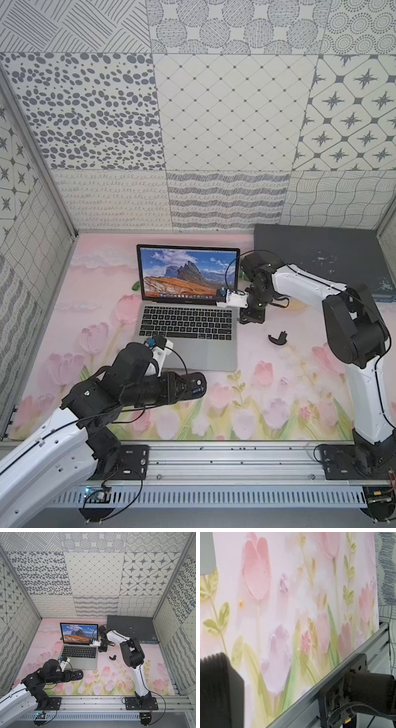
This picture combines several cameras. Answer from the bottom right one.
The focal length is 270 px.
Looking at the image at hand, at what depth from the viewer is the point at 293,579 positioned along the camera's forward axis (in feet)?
1.215

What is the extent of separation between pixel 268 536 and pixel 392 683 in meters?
0.288

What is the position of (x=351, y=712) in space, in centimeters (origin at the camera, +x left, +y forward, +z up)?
(-8.0, 51.5, -12.9)

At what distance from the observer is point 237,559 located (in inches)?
10.57

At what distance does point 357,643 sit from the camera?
600 mm

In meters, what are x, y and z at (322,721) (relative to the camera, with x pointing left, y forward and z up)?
(-0.030, 0.440, -0.127)

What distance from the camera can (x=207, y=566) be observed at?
217 mm

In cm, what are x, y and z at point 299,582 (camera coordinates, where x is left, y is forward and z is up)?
(0.2, 38.5, 5.9)

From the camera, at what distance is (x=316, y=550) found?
1.417ft

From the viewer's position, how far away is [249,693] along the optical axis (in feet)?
0.938

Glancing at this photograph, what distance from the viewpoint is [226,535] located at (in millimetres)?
254

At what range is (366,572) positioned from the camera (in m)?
0.650

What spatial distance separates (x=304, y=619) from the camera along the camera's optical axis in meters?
0.397
